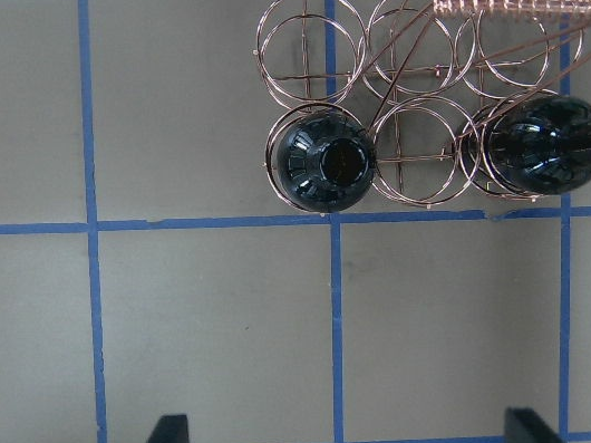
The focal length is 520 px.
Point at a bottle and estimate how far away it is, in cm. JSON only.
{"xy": [326, 151], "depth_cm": 26.6}
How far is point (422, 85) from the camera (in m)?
0.519
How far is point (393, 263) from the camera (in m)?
0.529
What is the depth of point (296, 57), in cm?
51.3
